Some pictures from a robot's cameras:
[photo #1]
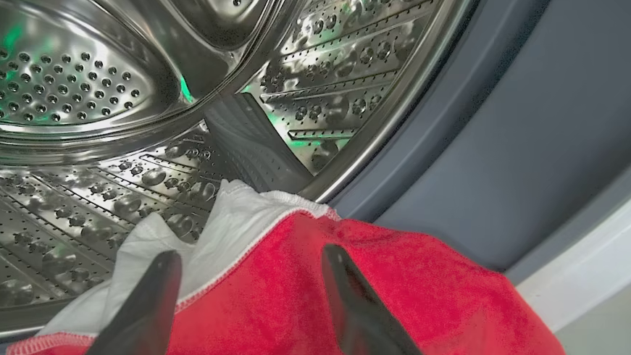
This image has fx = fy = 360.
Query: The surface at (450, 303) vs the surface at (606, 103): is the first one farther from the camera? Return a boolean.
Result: true
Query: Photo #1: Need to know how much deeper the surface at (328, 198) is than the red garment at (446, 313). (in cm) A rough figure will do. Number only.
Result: 7
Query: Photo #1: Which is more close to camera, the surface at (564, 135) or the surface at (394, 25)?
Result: surface at (564, 135)
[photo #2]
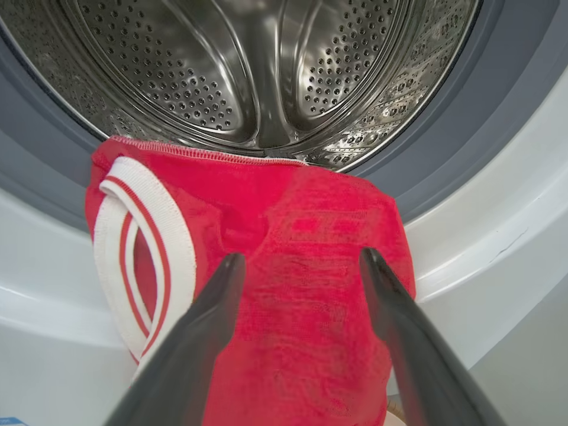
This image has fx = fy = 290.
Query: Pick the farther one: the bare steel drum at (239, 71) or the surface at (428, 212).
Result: bare steel drum at (239, 71)
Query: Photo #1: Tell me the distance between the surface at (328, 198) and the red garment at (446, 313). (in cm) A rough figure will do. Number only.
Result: 8
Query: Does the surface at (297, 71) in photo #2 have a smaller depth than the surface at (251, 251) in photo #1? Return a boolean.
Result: false
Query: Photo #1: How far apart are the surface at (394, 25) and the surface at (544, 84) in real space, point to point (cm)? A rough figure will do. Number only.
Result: 22
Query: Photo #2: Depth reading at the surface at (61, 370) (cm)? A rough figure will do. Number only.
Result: 20
